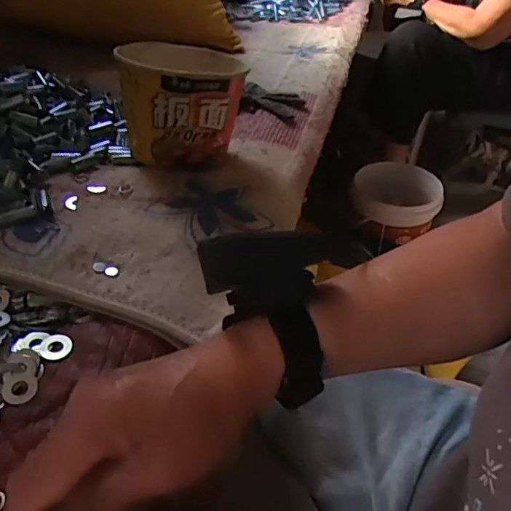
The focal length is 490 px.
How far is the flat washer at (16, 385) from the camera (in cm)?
32.0
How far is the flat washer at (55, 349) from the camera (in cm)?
34.7
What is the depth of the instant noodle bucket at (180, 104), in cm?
55.2
